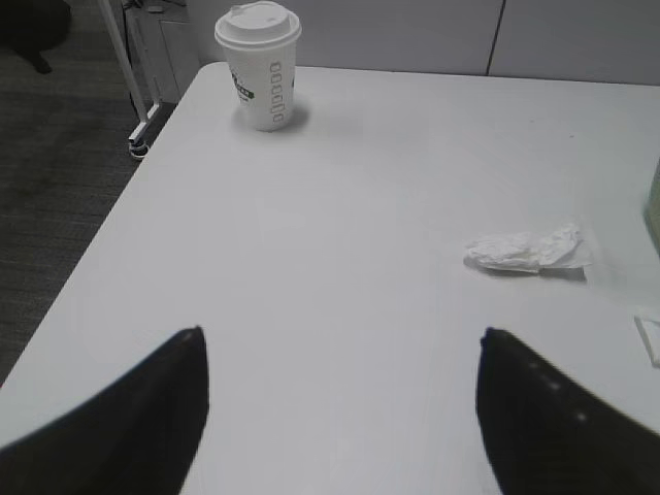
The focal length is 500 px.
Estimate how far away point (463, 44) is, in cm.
66.5
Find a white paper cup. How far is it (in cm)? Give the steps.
Position in the image: (258, 33)
Opposite edges: (232, 76), (295, 53)
Size in the image = sqrt((295 - 232)^2 + (76 - 53)^2) = 67 px
Real size ≈ 7.3 cm
Distance = focal length * real size / size in the image = 500 * 7.3 / 67 = 54.5 cm
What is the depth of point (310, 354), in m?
0.391
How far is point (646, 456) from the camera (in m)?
0.070
